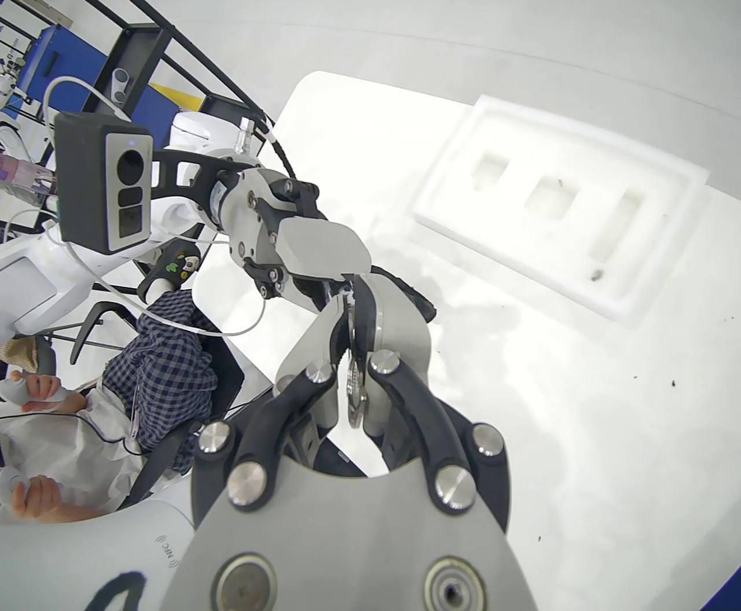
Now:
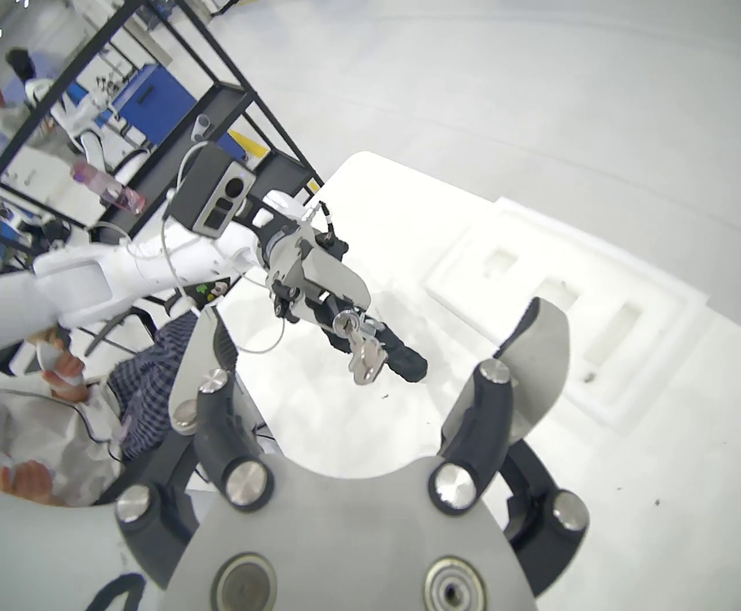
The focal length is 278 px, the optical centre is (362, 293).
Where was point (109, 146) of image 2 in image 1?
[28, 136]
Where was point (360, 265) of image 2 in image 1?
[339, 208]
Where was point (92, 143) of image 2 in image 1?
[9, 137]
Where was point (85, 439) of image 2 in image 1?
[98, 443]
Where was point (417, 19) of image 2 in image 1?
out of view
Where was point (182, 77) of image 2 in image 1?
[86, 36]
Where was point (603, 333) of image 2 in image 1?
[606, 227]
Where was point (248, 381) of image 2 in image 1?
[247, 350]
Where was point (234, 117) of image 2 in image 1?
[154, 63]
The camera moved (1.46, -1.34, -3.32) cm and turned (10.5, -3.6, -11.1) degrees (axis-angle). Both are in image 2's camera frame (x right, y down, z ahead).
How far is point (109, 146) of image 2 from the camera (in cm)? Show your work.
Match in image 1: (28, 136)
Lens distortion: too large to triangulate
Estimated depth ≈ 306.8 cm
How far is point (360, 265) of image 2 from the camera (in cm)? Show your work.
Match in image 1: (339, 208)
Lens distortion: small
Corrected for the turn = (339, 208) rotated by (-10.5, 3.6, 11.1) degrees = (368, 260)
Shift in x = 368 - 360 = 8 px, too small to triangulate
Estimated depth ≈ 58.1 cm
